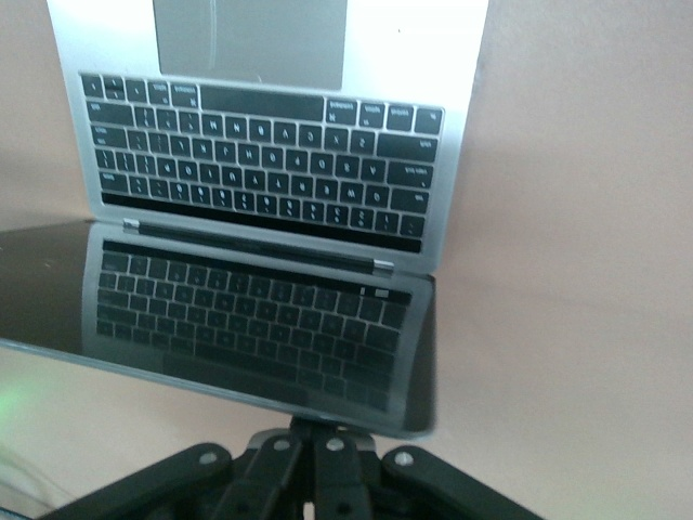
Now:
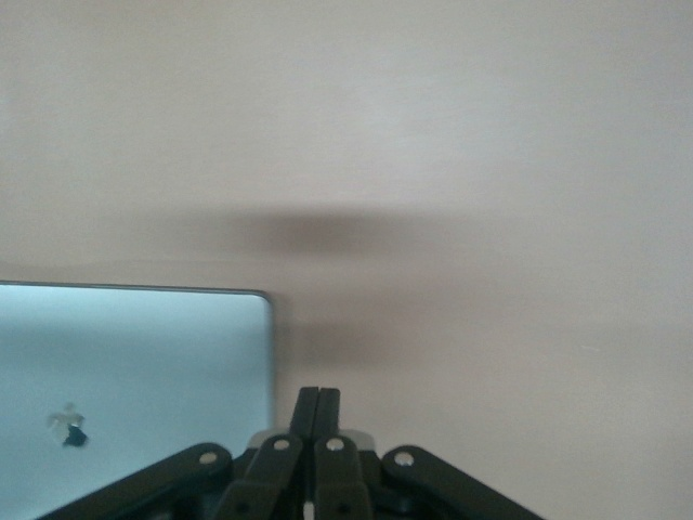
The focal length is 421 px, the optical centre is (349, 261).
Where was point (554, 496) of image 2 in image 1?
out of view
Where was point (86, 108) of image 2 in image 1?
out of view
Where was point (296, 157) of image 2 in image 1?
out of view
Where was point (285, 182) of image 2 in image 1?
out of view
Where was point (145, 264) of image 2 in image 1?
out of view
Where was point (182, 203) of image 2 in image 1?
out of view
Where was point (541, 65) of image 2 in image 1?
out of view
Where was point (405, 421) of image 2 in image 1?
[619, 133]
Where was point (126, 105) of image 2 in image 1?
out of view
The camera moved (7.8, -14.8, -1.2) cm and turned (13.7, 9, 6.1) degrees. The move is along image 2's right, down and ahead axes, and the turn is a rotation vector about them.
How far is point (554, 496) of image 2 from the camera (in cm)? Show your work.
In image 1: out of view, so can't triangulate
Estimated depth: about 31.9 cm
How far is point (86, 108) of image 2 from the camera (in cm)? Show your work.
In image 1: out of view, so can't triangulate
Estimated depth: about 27.4 cm
